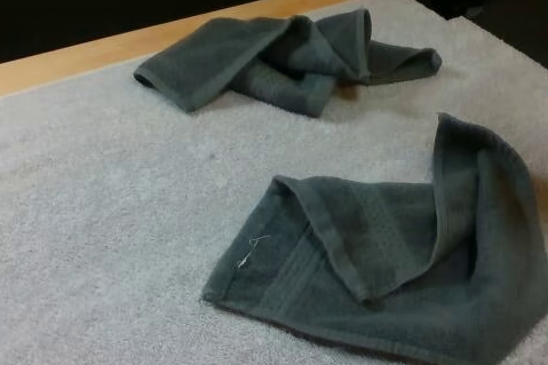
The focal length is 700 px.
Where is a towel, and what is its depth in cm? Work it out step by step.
Position in the image: (288, 62)
Opposite edges: (134, 76), (439, 56)
Size in pixels = √((439 − 134)² + (76 − 56)²) = 306 px
Actual size ≈ 28.5 cm
Depth = focal length × actual size ÷ size in pixels = 700 × 28.5 ÷ 306 = 65.2 cm
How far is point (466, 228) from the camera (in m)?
0.541
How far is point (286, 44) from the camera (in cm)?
65.2
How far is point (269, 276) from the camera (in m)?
0.488
